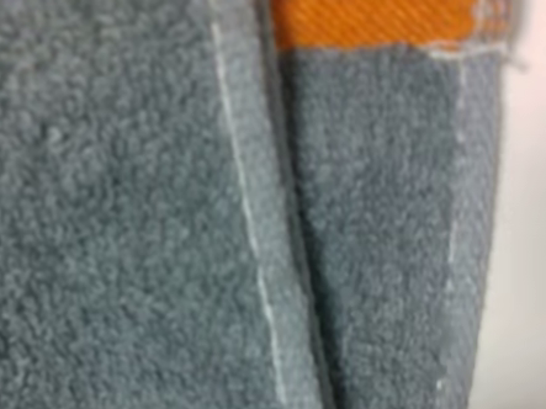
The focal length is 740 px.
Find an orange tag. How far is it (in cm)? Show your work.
Pixel: (372, 21)
Endpoints: (275, 24), (508, 24)
Size in the image = 508 - 275 = 233 px
Real size ~ 3.2 cm
Depth = focal length * real size / size in the image = 740 * 3.2 / 233 = 10.2 cm
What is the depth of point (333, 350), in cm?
11.8
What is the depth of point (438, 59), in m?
0.11
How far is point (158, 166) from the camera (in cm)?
10.6
